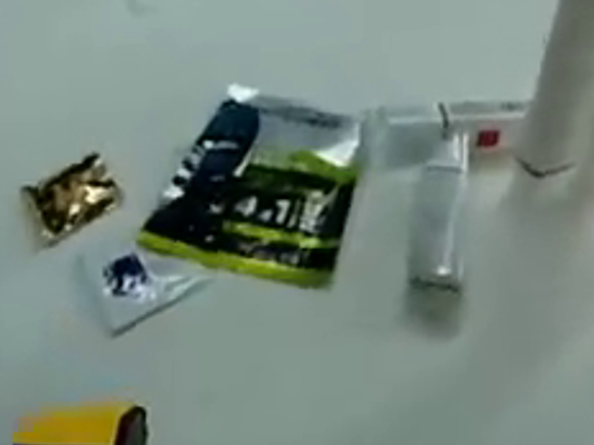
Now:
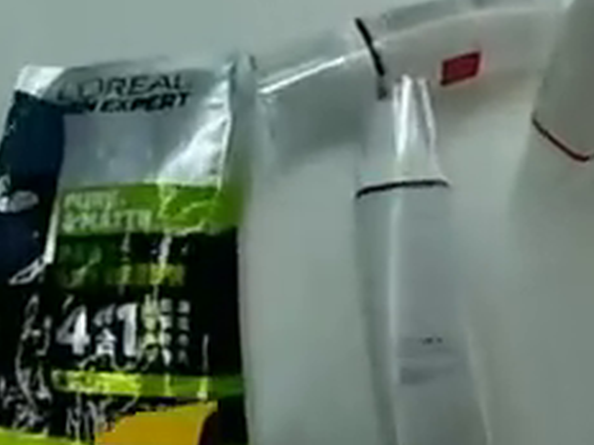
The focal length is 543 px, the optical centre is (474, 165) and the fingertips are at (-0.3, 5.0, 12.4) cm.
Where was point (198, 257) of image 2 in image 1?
[331, 189]
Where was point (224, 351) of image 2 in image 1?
[334, 229]
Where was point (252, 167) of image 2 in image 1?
[368, 162]
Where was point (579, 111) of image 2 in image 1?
[536, 147]
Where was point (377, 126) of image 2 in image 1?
[439, 151]
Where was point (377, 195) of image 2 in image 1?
[430, 171]
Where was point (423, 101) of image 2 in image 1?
[465, 145]
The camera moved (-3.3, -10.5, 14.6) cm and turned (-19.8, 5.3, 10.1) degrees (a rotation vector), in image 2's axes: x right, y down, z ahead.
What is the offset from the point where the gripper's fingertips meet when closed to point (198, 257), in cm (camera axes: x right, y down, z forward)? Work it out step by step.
In image 1: (331, 189)
Lens distortion: large, but it mostly cancels out here
Without the rotation = (331, 189) rotated by (19.8, -5.3, -10.1) degrees = (259, 27)
Parallax in y = 27 - 257 = -230 px
Pixels from centre = 27 - 165 = -138 px
Depth = (focal length * move down - pixels from centre * move ahead) / parallax = (543 * (-10.5) - (-138) * 14.6) / (-230) = (-5701.5 - (-2014.8)) / (-230) = -3686.7 / (-230) = 16.0 cm
Right of the camera: about -9.1 cm
Down from the camera: about 3.0 cm
From the fingertips = (right, down, depth) - fingertips = (-9.1, 3.0, 16.0) - (-0.3, 5.0, 12.4) = (-8.8, -2.0, 3.6) cm
Between the fingers? no
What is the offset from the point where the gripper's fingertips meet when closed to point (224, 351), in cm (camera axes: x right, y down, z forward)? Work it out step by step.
In image 1: (334, 229)
Lens distortion: large, but it mostly cancels out here
Without the rotation = (334, 229) rotated by (19.8, -5.3, -10.1) degrees = (274, 68)
Parallax in y = 68 - 351 = -283 px
Pixels from centre = 68 - 165 = -97 px
Depth = (focal length * move down - pixels from centre * move ahead) / parallax = (543 * (-10.5) - (-97) * 14.6) / (-283) = (-5701.5 - (-1416.2)) / (-283) = -4285.3 / (-283) = 15.1 cm
Right of the camera: about -7.9 cm
Down from the camera: about 5.9 cm
From the fingertips = (right, down, depth) - fingertips = (-7.9, 5.9, 15.1) - (-0.3, 5.0, 12.4) = (-7.6, 0.9, 2.7) cm
Between the fingers? no
